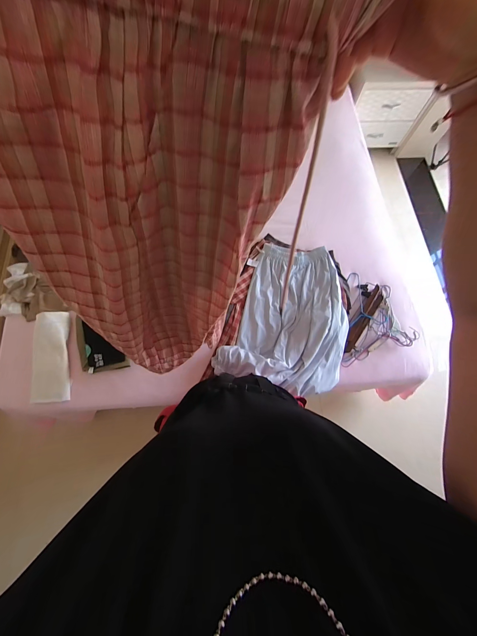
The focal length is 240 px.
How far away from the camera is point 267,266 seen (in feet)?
3.529

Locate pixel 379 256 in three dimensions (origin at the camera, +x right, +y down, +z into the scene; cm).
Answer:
(63.6, -27.7, 109.8)

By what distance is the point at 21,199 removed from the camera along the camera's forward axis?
0.743ft

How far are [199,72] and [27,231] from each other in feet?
0.732

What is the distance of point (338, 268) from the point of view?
3.582 feet

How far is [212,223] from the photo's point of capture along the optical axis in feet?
0.902

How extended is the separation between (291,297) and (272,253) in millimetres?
212

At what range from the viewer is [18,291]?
1.021 meters

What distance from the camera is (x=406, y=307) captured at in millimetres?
1074

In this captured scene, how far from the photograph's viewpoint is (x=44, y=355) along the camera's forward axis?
36.37 inches

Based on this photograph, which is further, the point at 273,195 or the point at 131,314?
the point at 131,314

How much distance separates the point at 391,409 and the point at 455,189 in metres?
1.377

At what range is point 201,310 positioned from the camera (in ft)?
1.337

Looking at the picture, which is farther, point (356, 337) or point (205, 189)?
point (356, 337)

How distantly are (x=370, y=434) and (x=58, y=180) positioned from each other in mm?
1737

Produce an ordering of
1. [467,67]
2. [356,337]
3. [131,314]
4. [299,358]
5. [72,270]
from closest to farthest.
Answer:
1. [467,67]
2. [72,270]
3. [131,314]
4. [299,358]
5. [356,337]

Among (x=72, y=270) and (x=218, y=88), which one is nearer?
(x=218, y=88)

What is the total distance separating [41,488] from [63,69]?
5.299 feet

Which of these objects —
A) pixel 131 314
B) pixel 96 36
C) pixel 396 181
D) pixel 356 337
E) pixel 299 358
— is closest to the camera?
pixel 96 36

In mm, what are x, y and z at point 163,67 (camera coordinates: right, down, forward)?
(-51, -169, 164)

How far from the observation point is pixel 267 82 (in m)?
0.165

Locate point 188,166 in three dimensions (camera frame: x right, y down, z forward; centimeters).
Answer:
(-4.6, -13.8, 22.1)

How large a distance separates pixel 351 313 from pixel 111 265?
95.9 centimetres
